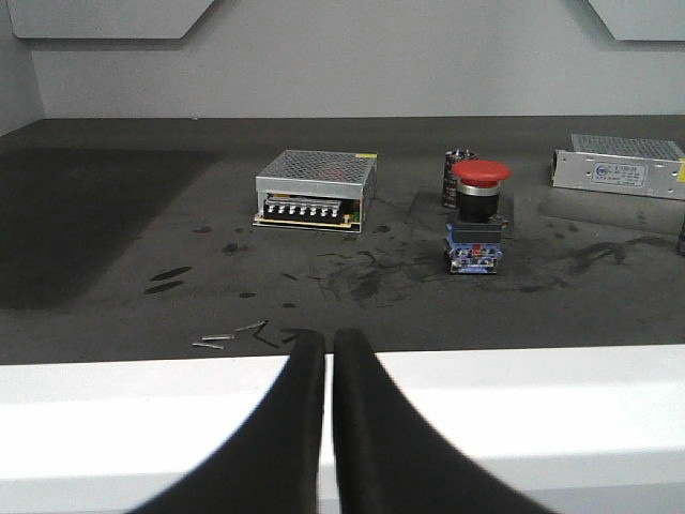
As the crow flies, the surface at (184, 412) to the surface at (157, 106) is 81.2 centimetres.
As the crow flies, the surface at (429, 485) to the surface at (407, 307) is 28.0 centimetres.
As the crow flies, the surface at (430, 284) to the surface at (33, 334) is 25.3 centimetres.
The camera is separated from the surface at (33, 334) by 31.4 centimetres.
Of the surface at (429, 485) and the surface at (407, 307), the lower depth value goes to the surface at (429, 485).
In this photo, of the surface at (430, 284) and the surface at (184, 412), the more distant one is the surface at (430, 284).
